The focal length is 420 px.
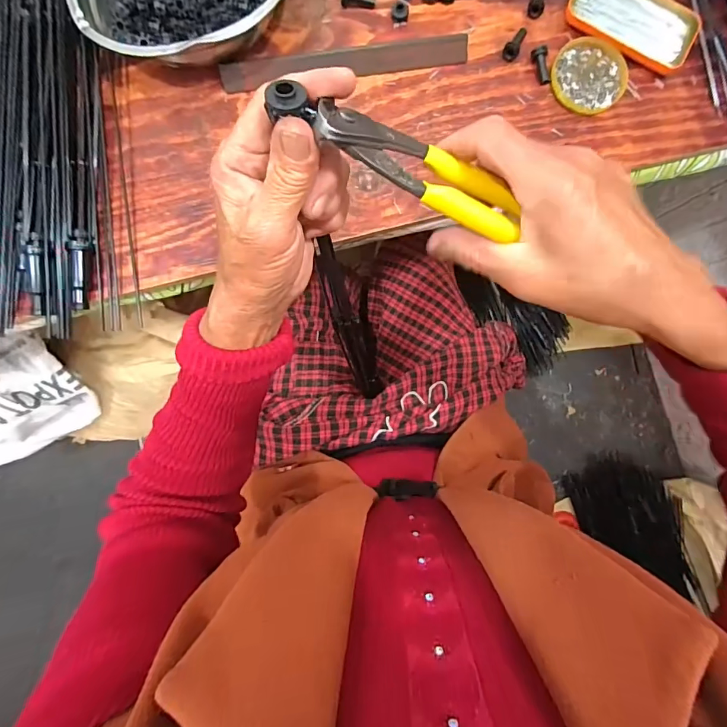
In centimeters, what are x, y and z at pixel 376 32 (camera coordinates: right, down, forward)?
(1.6, -37.1, 43.7)

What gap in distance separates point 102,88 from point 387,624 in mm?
543

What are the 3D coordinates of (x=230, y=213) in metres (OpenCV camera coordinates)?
(-0.069, -0.081, 0.223)

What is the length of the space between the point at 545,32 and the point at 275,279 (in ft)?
1.531

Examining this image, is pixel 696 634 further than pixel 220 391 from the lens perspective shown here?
No

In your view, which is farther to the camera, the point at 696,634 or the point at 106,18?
the point at 106,18

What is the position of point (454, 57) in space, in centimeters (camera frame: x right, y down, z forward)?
(10.3, -34.2, 43.2)

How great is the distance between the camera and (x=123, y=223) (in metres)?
0.442

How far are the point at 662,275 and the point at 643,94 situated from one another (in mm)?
416

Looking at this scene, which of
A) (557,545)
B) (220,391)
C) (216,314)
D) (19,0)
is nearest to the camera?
(557,545)

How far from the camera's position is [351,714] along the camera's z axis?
17.5 centimetres

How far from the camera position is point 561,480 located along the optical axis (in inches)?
46.26

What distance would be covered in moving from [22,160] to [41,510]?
1258mm

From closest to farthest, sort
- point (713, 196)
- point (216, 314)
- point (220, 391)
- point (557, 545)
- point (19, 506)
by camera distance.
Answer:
point (557, 545) < point (216, 314) < point (220, 391) < point (713, 196) < point (19, 506)

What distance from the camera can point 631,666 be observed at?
165 mm

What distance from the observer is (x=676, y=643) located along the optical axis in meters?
0.168

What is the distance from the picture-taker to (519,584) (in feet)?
0.696

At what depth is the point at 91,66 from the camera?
42.6 cm

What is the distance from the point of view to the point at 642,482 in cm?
105.6

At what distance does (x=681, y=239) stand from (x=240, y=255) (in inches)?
43.84

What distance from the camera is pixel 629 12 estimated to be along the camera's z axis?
1.416 ft

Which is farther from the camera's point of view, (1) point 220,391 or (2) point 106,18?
(2) point 106,18

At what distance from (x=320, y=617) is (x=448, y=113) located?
1.557 feet
